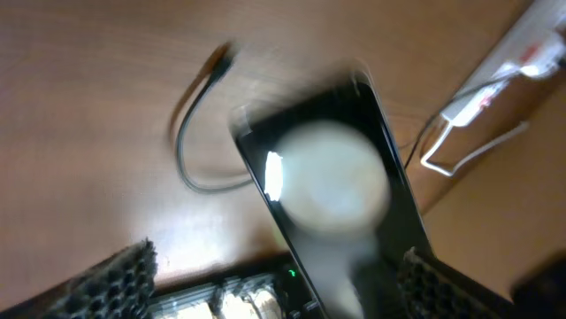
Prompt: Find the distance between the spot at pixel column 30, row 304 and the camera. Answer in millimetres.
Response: 58

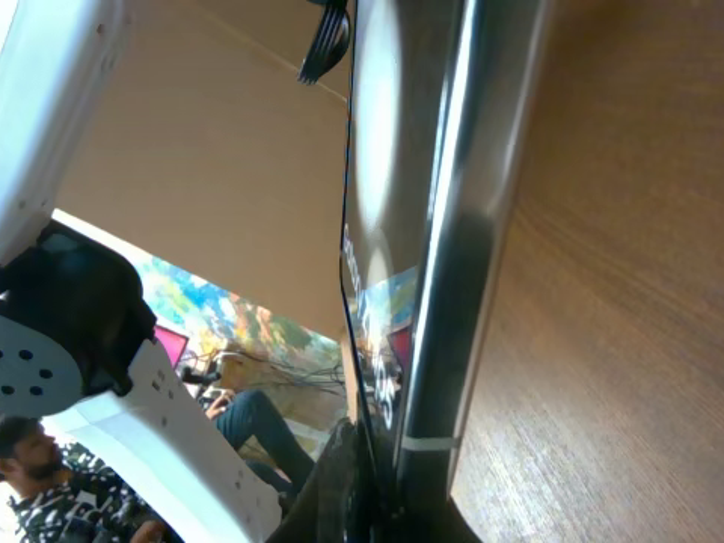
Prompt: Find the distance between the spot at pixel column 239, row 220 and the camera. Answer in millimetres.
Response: 878

